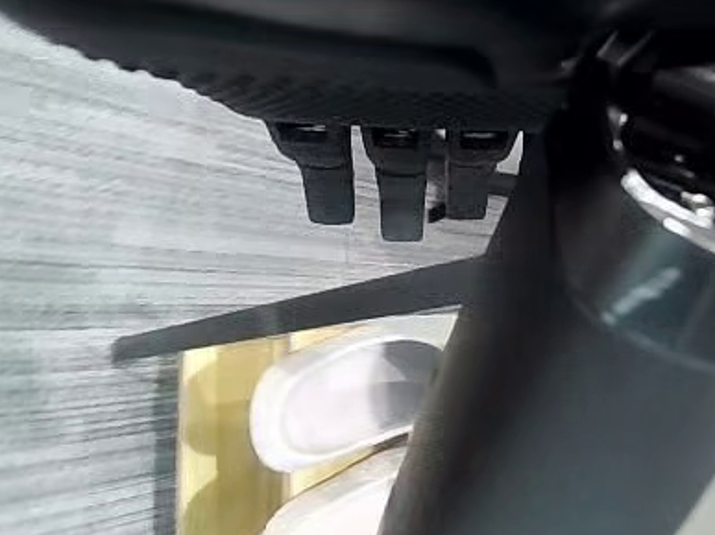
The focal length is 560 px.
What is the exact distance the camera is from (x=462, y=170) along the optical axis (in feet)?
0.45

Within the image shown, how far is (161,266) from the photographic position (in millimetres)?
675

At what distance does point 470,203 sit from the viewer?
0.16 metres

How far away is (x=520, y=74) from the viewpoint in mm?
60

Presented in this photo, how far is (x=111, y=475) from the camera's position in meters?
0.63

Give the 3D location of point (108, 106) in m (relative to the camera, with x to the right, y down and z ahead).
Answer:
(-0.262, -0.176, 0.658)

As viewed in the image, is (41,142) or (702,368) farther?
(41,142)

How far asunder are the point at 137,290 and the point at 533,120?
0.64m

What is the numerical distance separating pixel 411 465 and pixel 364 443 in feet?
1.17

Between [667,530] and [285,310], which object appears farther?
[285,310]

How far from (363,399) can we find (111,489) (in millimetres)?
341

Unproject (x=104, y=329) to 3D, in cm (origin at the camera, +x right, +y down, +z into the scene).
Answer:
(-25.0, 6.0, 64.0)

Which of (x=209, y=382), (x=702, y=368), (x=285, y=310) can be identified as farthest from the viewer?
(x=209, y=382)

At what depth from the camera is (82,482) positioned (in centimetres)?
62.0

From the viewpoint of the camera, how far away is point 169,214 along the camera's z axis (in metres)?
0.68

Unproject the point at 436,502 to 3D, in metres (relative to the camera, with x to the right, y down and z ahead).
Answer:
(0.010, 0.030, 0.074)

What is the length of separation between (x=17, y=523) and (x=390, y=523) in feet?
2.04

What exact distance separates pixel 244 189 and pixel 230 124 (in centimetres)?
8.2

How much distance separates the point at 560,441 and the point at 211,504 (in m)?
0.60

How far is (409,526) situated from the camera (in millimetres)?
81

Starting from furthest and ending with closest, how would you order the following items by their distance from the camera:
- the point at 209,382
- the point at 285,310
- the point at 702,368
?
the point at 209,382
the point at 285,310
the point at 702,368

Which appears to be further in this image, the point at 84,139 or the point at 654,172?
the point at 84,139

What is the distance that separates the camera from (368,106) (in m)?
0.07
